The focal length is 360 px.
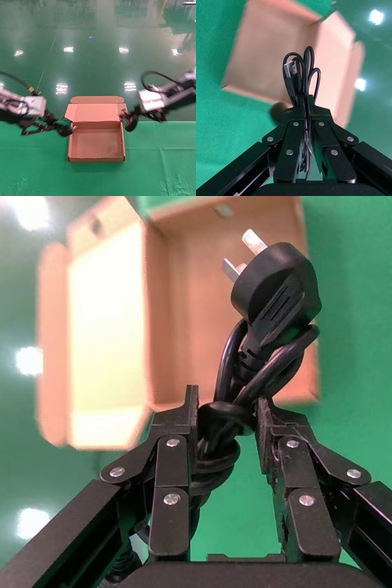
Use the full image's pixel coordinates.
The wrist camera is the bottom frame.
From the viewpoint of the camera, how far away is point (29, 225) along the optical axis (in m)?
0.60

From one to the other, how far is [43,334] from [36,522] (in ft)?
0.93

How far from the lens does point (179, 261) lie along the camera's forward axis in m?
0.47

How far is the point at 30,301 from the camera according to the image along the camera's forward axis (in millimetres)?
584

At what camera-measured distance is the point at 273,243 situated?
42.0cm

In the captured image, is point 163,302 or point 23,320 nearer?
point 163,302

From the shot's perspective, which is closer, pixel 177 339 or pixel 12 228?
pixel 177 339

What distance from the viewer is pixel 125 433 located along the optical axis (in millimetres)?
471

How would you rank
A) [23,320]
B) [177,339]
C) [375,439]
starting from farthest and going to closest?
[23,320], [177,339], [375,439]

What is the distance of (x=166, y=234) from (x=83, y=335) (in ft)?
0.60

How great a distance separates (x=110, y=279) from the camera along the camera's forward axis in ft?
1.64

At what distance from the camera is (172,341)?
0.46 meters

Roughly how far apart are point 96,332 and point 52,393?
0.11m

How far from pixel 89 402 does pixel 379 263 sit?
40.0 centimetres

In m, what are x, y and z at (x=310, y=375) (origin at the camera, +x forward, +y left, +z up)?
(0.381, -0.123, 0.018)

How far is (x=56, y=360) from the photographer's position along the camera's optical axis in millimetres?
522

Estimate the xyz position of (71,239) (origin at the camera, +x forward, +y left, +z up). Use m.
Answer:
(0.543, 0.188, 0.231)
